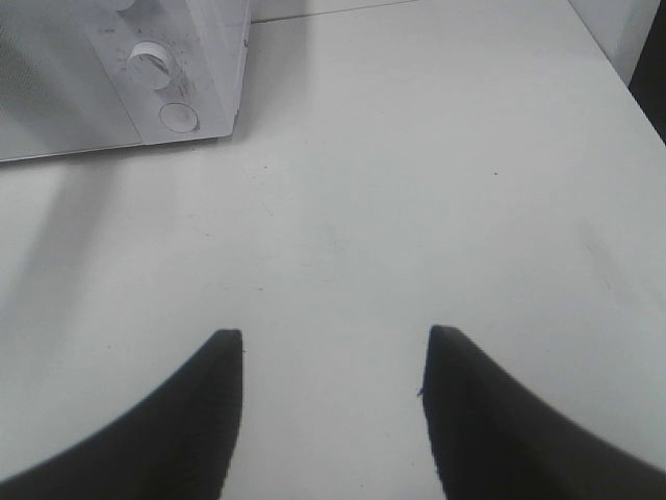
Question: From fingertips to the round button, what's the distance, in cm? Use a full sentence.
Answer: The gap between the jaw tips and the round button is about 43.8 centimeters.

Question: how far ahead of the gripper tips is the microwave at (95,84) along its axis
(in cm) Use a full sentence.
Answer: The gripper's remaining advance to be level with the microwave is 39.6 centimeters.

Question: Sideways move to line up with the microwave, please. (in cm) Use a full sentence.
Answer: The lateral offset of the microwave from the gripper fingertips is 20.8 centimeters left.

